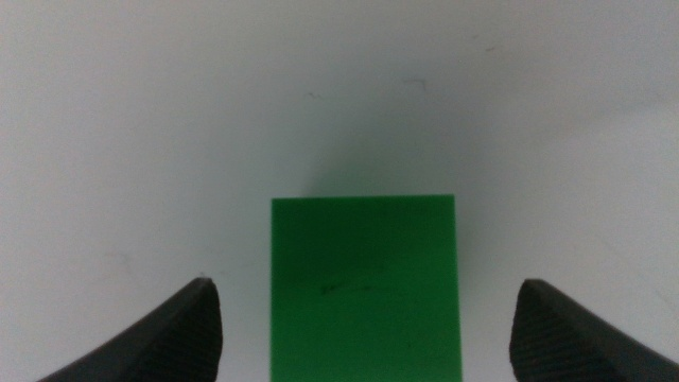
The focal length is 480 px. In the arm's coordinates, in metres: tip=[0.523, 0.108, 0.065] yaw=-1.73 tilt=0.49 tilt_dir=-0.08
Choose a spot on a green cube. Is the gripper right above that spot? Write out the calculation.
Green cube: pixel (365, 287)
Spot straight below the gripper: (365, 312)
Error right in the image: about 0.000 m
Error up in the image: about 0.007 m
Image right, in the arm's axes = (cos(yaw), sin(yaw)) = (cos(-1.73), sin(-1.73)) = (-0.159, -0.987)
Image up, in the arm's axes = (-sin(yaw), cos(yaw)) = (0.987, -0.159)
Move = error right * image right + error up * image up = 0.000 * (-0.159, -0.987) + 0.007 * (0.987, -0.159) = (0.007, -0.001) m
New position = tip + move = (0.523, 0.108) + (0.007, -0.001) = (0.530, 0.107) m
Distance to move = sqrt(0.007^2 + (-0.001)^2) = 0.007 m
Lined up (within 0.02 m)? 0.007 < 0.02, so yes
